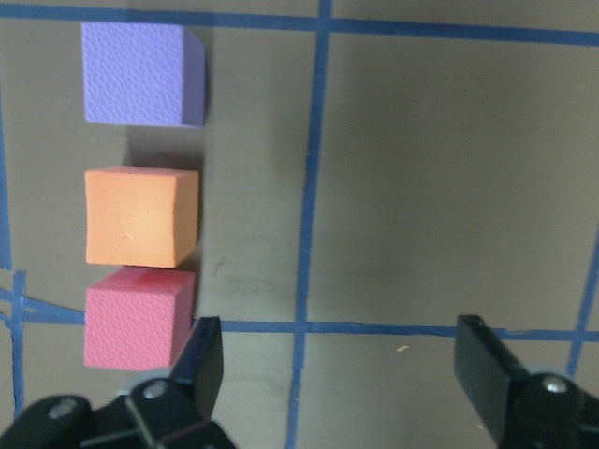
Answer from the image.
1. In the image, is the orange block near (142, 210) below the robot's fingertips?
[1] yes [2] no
2
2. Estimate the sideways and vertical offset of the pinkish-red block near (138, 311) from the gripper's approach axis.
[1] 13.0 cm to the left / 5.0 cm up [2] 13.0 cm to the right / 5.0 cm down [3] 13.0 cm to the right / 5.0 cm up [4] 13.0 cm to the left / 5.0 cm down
4
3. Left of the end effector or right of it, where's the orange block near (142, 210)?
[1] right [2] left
2
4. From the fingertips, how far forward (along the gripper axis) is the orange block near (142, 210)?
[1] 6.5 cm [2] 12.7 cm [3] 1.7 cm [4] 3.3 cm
2
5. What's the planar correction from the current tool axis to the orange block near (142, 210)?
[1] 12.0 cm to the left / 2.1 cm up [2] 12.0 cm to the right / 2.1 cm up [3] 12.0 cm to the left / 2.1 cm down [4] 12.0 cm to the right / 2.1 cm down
1
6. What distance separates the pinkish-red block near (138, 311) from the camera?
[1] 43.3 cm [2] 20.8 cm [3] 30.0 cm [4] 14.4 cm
3
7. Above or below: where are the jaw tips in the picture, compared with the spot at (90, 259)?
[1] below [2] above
1
